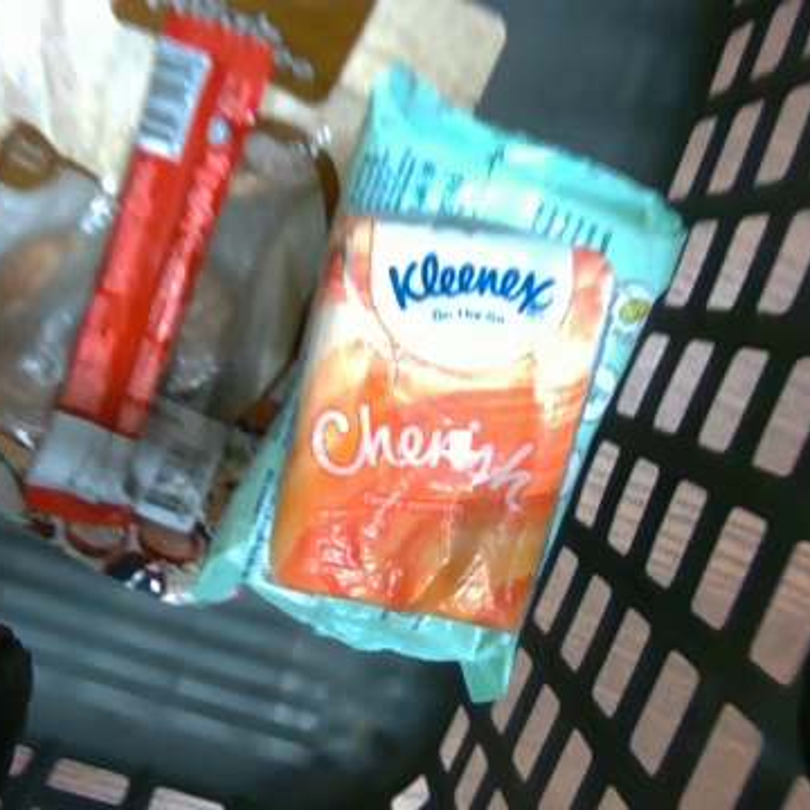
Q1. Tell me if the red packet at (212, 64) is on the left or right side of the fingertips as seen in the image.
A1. left

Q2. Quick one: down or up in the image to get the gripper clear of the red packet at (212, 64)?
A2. down

